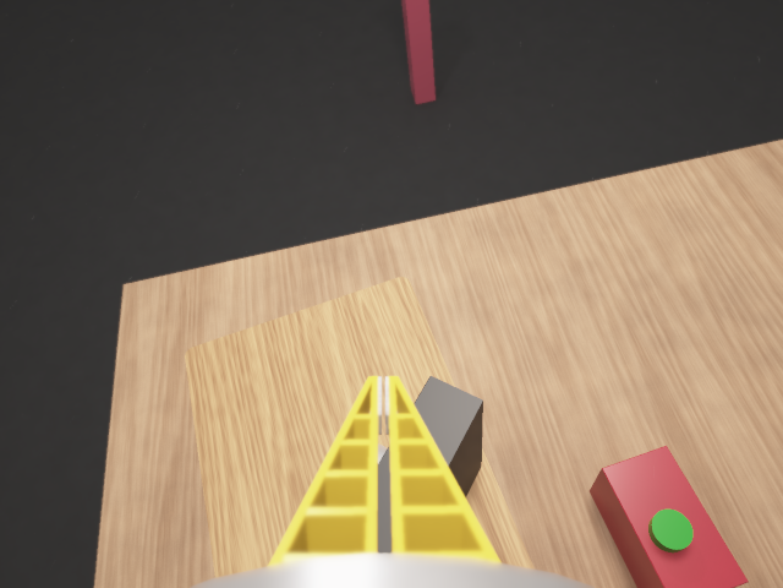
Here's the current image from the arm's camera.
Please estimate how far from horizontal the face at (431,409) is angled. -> 0 degrees
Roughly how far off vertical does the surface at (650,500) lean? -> 90 degrees
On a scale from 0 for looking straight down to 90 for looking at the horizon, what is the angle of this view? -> 35 degrees
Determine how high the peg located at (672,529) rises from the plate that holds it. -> 0.3 inches
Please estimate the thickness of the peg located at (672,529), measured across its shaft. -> 0.9 inches
